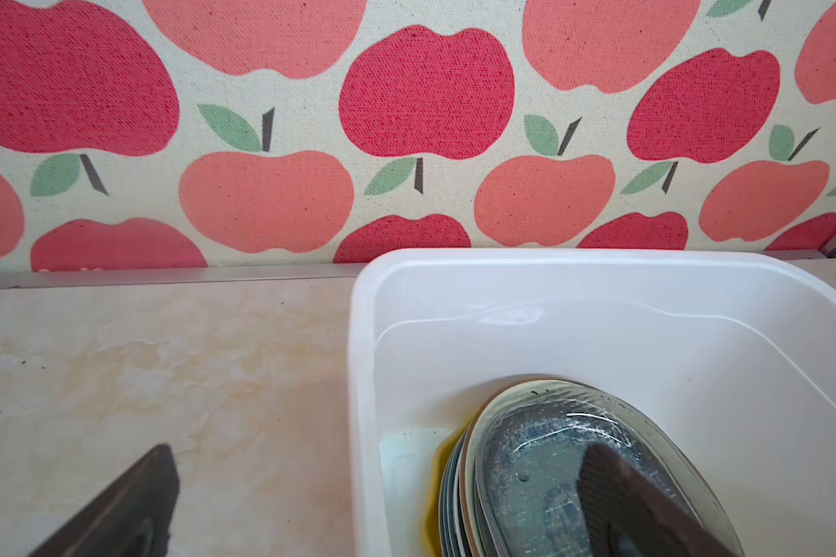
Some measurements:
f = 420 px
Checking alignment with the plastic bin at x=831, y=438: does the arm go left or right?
Right.

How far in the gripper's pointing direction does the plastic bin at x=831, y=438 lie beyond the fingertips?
11.7 cm.

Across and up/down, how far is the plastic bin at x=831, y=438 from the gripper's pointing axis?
Right by 28.8 cm / down by 14.5 cm.

